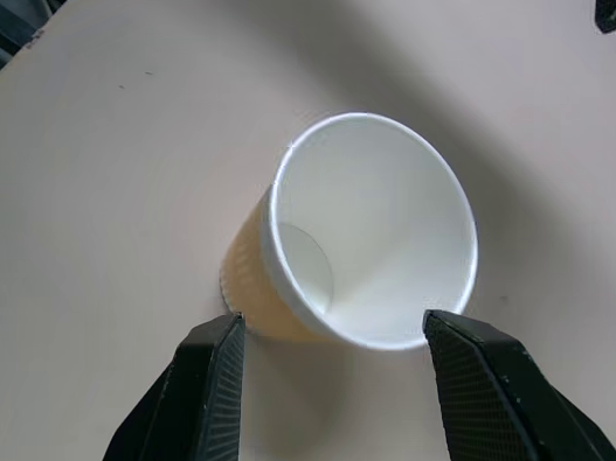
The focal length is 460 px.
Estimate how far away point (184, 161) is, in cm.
20.3
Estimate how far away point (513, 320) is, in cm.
26.6
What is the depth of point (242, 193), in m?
0.212
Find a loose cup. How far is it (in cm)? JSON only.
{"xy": [368, 232], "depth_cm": 18.8}
